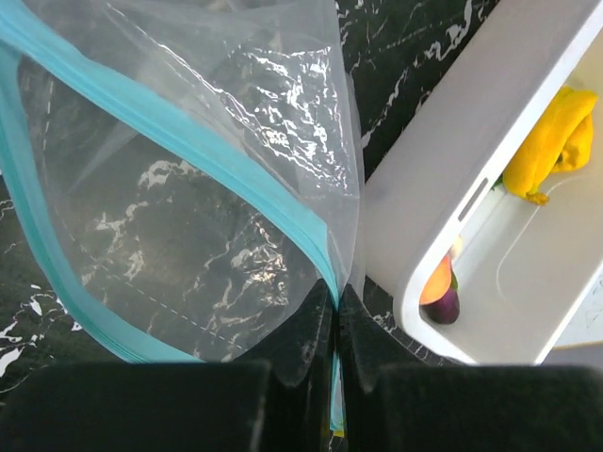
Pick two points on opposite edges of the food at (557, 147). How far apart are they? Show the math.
Real size ≈ 15.7 cm
Edge pixels: (523, 198), (595, 94)
Apparent size = sqrt((595 - 523)^2 + (198 - 94)^2) = 126 px
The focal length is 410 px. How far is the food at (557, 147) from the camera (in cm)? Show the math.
Distance = focal length * real size / apparent size = 410 * 15.7 / 126 = 51.1 cm
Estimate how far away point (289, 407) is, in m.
0.049
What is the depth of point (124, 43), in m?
0.264
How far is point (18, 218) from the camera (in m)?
0.264
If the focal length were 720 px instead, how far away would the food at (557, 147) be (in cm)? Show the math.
Distance = focal length * real size / apparent size = 720 * 15.7 / 126 = 89.7 cm
